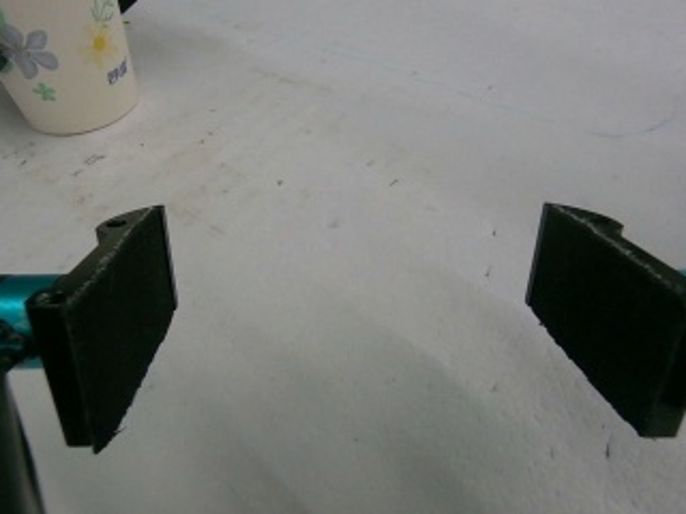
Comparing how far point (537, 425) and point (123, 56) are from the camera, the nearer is point (537, 425).
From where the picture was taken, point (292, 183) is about 184 millimetres away.
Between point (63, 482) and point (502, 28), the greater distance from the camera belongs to point (502, 28).
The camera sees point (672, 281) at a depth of 73 millimetres.
